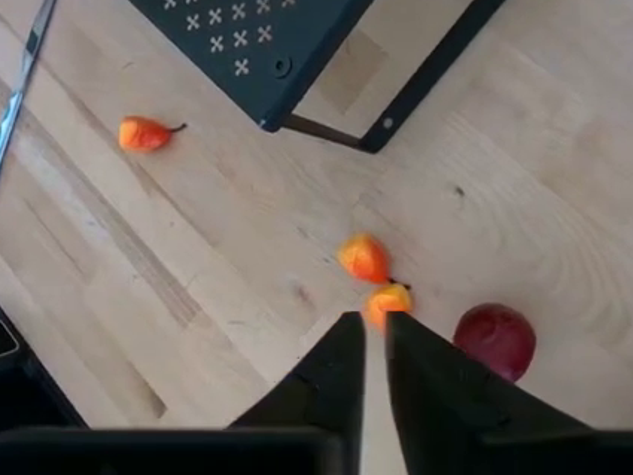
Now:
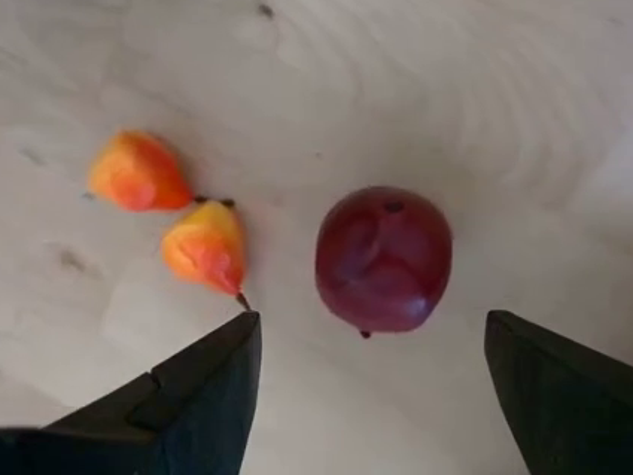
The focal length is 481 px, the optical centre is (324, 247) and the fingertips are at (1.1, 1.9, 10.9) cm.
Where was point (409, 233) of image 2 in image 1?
[512, 336]
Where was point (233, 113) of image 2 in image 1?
[425, 239]
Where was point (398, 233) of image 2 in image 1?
[506, 334]
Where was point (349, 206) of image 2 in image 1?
[481, 311]
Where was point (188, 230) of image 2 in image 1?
[386, 298]
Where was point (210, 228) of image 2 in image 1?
[398, 300]
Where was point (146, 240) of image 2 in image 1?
[350, 294]
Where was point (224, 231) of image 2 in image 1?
[405, 304]
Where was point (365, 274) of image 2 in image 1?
[483, 350]
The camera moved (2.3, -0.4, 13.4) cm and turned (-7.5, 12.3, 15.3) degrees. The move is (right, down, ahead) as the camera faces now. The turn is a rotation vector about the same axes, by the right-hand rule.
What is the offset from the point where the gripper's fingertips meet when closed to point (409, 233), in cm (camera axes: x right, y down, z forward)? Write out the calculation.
In image 1: (512, 336)
Lens distortion: small
With the camera's turn undone = (512, 336) rotated by (7.5, -12.3, -15.3) degrees = (408, 233)
Shift in x = 408 − 409 = -1 px, too small to triangulate
Depth ≈ 14.1 cm
Right of the camera = (x − centre x) × depth ÷ focal length = (409 − 324) × 14.1 ÷ 481 = 2.5 cm
Down from the camera = (y − centre y) × depth ÷ focal length = (233 − 247) × 14.1 ÷ 481 = -0.4 cm
Offset = (right, down, depth) − fingertips = (2.5, -0.4, 14.1) − (1.1, 1.9, 10.9) = (1.4, -2.3, 3.2) cm
Between the fingers? no
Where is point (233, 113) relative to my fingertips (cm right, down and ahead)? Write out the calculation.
In image 1: (425, 239)
Lens distortion: small
With the camera's turn undone = (425, 239) rotated by (7.5, -12.3, -15.3) degrees = (308, 164)
Shift in x = 308 − 233 = 75 px
Pixels from centre = 308 − 324 = -16 px
Depth = (focal length × move right − pixels from centre × move ahead) ÷ shift = (481 × 2.3 − (-16) × 13.4) ÷ 75 = (1106.3 − (-214.4)) ÷ 75 = 1320.7 ÷ 75 = 17.6 cm
Right of the camera = (x − centre x) × depth ÷ focal length = (233 − 324) × 17.6 ÷ 481 = -3.3 cm
Down from the camera = (y − centre y) × depth ÷ focal length = (113 − 247) × 17.6 ÷ 481 = -4.9 cm
Offset = (right, down, depth) − fingertips = (-3.3, -4.9, 17.6) − (1.1, 1.9, 10.9) = (-4.4, -6.8, 6.7) cm
Between the fingers? no
